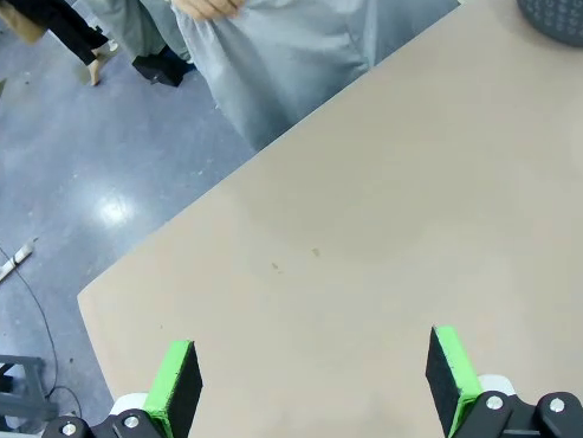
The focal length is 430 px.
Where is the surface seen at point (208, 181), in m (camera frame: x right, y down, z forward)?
(-0.342, -0.154, 1.741)

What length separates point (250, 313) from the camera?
0.554 meters

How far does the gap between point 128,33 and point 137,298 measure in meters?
1.760

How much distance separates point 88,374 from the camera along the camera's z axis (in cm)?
157.4

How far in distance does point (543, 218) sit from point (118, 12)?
6.628 ft

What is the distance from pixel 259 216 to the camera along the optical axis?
1.976 ft

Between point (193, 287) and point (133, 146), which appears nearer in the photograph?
point (193, 287)

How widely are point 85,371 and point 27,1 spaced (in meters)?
1.871

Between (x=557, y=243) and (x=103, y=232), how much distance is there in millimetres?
1804

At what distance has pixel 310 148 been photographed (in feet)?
2.029

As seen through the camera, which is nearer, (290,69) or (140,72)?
(290,69)

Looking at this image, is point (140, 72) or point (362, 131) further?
point (140, 72)

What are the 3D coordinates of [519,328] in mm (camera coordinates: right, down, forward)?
(268, 129, 442)

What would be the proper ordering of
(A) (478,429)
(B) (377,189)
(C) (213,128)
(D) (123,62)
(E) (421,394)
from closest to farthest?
(A) (478,429)
(E) (421,394)
(B) (377,189)
(C) (213,128)
(D) (123,62)

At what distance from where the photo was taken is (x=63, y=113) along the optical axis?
7.451 feet

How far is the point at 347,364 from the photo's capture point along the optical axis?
1.617 feet

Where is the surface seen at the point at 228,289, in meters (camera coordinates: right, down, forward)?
(-0.085, 0.097, 0.575)

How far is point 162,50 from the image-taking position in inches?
81.66

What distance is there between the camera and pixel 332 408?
0.477m

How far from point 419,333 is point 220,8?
0.471 metres

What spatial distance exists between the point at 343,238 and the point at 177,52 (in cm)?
179.1

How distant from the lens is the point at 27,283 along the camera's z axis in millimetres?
1863

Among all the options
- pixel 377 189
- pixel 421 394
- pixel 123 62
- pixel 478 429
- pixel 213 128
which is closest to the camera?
pixel 478 429
